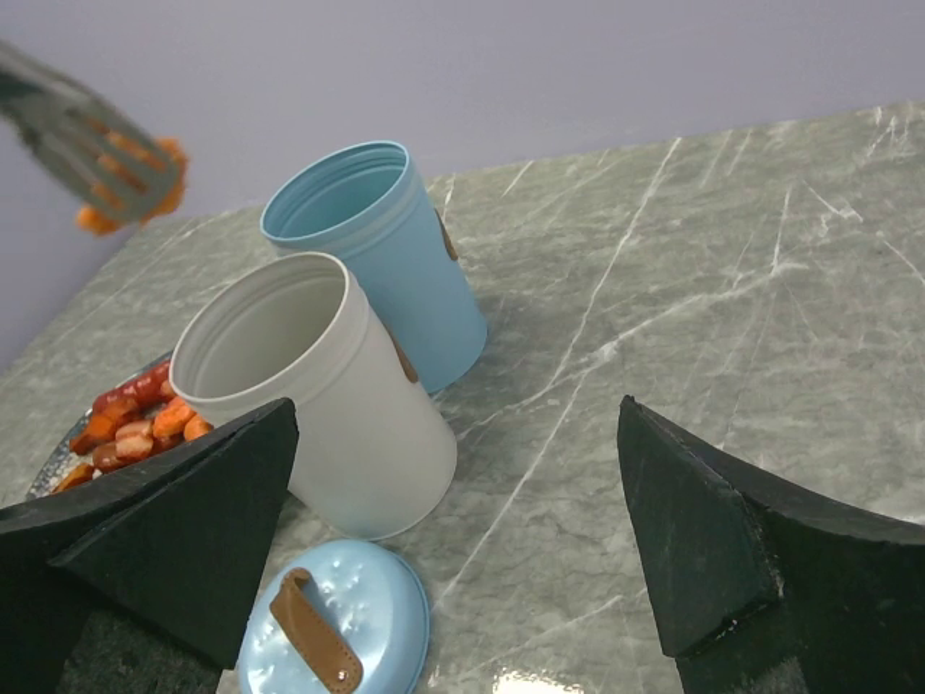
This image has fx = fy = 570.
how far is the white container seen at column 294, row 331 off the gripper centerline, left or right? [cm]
left 10.8
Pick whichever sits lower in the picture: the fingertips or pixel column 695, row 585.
pixel column 695, row 585
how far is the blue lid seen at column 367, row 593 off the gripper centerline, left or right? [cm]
left 5.3
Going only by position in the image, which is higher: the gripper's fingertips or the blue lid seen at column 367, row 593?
the gripper's fingertips
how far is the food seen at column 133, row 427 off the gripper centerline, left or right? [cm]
left 27.9
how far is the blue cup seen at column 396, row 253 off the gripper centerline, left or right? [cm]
left 4.4
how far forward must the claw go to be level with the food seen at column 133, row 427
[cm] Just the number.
16.4
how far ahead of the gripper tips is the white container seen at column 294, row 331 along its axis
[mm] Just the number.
151
